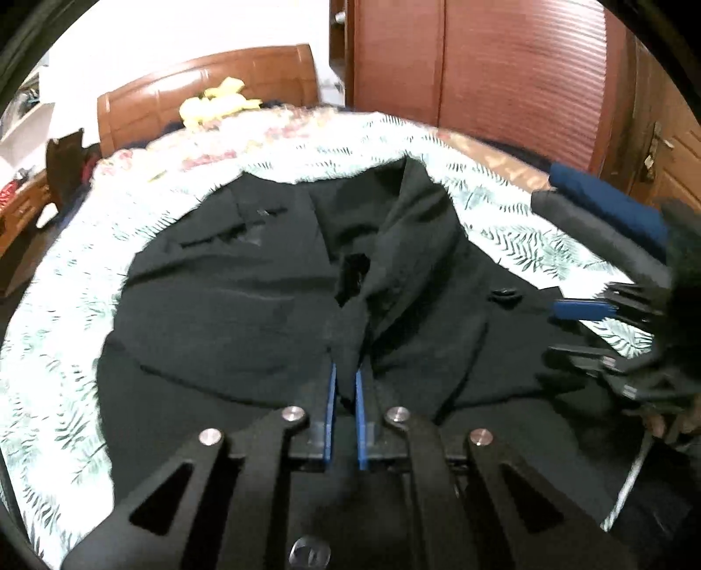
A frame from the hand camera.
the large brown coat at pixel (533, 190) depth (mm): Large brown coat not found
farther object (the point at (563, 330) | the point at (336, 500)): point at (563, 330)
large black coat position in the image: (246, 316)
